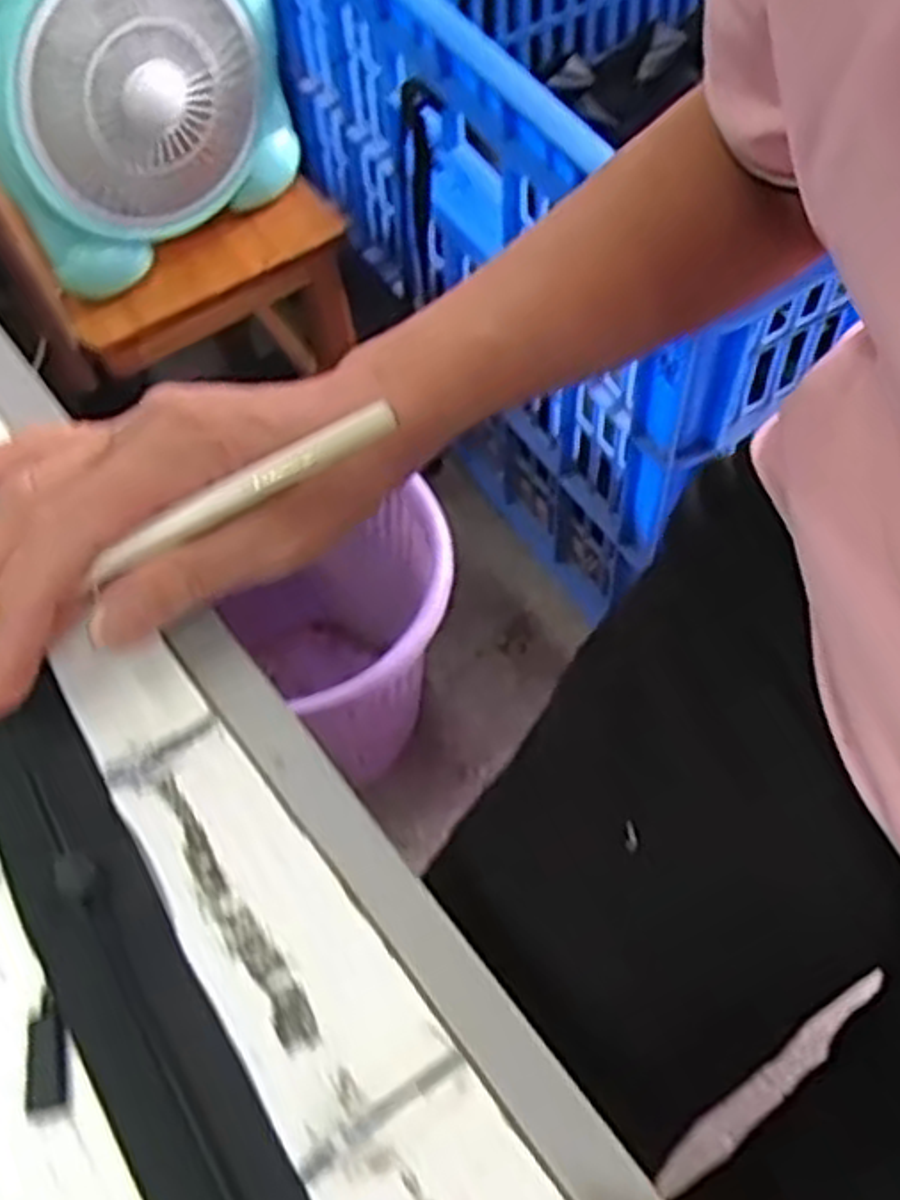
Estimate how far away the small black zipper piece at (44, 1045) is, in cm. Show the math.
Edges: (47, 988), (47, 1118)
Actual span ≈ 3.1 cm
Span in pixels = 1118 - 988 = 130 px
Focal length ≈ 1120 px
Distance = focal length × actual span / span in pixels = 1120 × 3.1 / 130 = 26.7 cm
